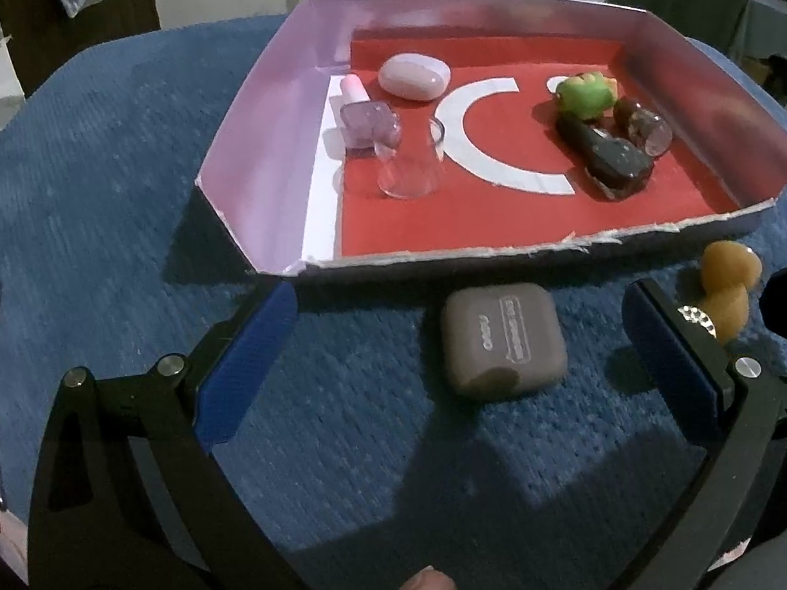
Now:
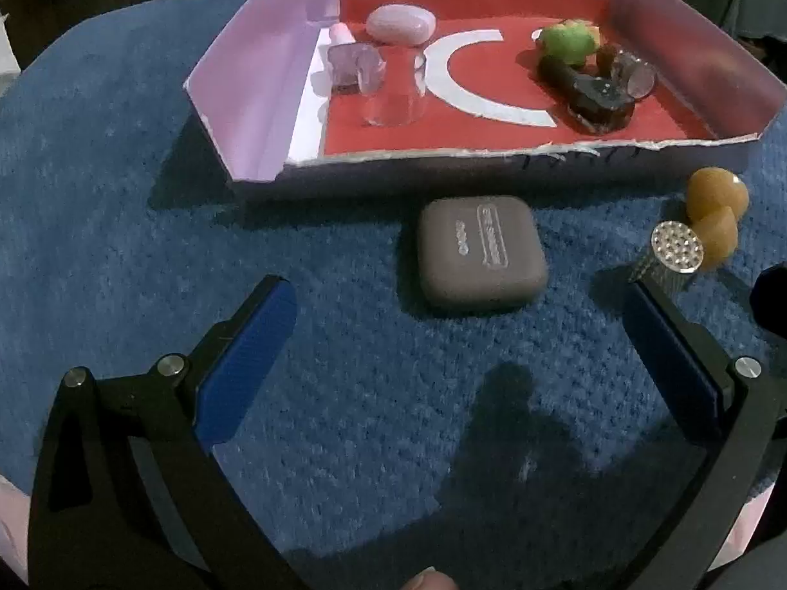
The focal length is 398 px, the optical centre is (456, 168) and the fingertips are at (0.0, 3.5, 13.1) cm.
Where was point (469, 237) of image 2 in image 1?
[493, 332]
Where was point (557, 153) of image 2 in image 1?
[580, 246]
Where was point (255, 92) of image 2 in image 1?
[267, 154]
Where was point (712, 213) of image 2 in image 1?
[725, 290]
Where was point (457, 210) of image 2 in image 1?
[481, 303]
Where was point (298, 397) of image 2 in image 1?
[332, 480]
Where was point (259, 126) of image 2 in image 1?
[272, 194]
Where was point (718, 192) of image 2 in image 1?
[732, 267]
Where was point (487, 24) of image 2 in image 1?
[502, 71]
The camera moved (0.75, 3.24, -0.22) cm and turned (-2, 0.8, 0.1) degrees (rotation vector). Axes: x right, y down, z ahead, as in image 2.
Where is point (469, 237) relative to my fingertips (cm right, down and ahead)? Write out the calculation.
Match in image 1: (493, 332)
Lens distortion: too large to triangulate
Estimated depth: about 15.3 cm
Right of the camera = (x - centre x) * depth / focal length = (469 - 456) * 15.3 / 398 = 0.5 cm
Down from the camera = (y - centre y) * depth / focal length = (237 - 168) * 15.3 / 398 = 2.7 cm
Offset = (right, down, depth) - fingertips = (0.5, 2.7, 15.3) - (0.0, 3.5, 13.1) = (0.5, -0.8, 2.2) cm
Between the fingers? no
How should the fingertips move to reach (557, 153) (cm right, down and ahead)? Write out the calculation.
Match in image 1: (580, 246)
Lens distortion: small
Without the rotation = (580, 246) rotated by (2, -0.8, -0.1) degrees = (573, 231)
Disparity in y = 231 - 153 = 78 px
Pixels from centre = 231 - 168 = 63 px
Depth = (focal length * move down - pixels from centre * move ahead) / disparity = (398 * 3.24 - 63 * (-0.22)) / 78 = (1289.52 - (-13.86)) / 78 = 1303.38 / 78 = 16.7 cm
Right of the camera: about 4.4 cm
Down from the camera: about -0.6 cm
Offset = (right, down, depth) - fingertips = (4.4, -0.6, 16.7) - (0.0, 3.5, 13.1) = (4.4, -4.1, 3.6) cm
Between the fingers? no
